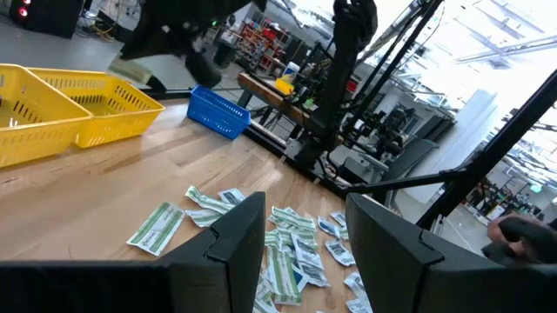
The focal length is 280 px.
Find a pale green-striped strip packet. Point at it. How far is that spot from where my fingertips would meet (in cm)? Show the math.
Where the fingertips would meet: at (306, 208), depth: about 11.0 cm
Pale green-striped strip packet: at (153, 235), depth: about 30.7 cm
Ahead = object depth - fingertip depth = 30.7 - 11.0 = 19.7 cm
Right of the fingertips: about -14.8 cm
Down from the fingertips: about 6.4 cm
Distance = sqrt(ahead^2 + right^2 + down^2) = sqrt(19.7^2 + (-14.8)^2 + 6.4^2) = 25.5 cm
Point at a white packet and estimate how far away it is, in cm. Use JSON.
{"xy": [341, 253], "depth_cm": 49.6}
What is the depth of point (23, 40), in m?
2.25
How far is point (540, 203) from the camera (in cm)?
355.9
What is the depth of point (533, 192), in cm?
361.7
